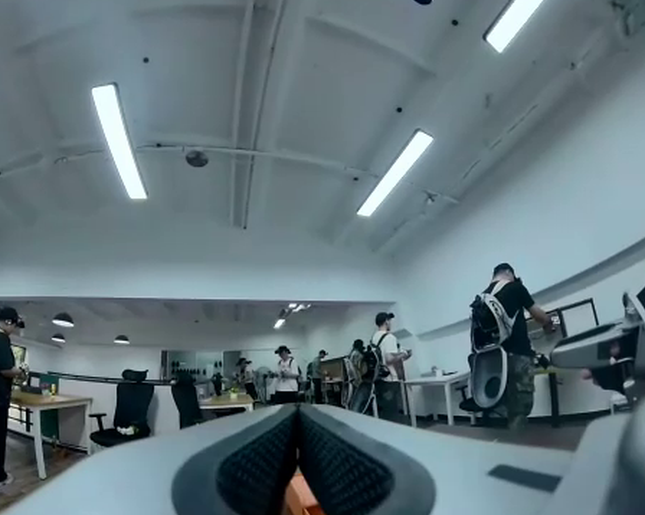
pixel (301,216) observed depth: 353.2 cm
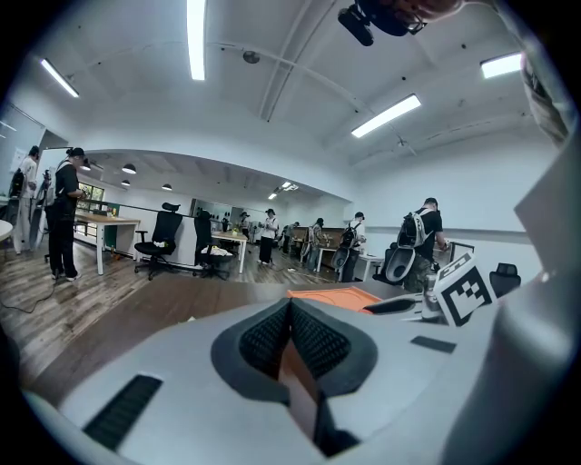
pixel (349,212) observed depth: 374.3 cm
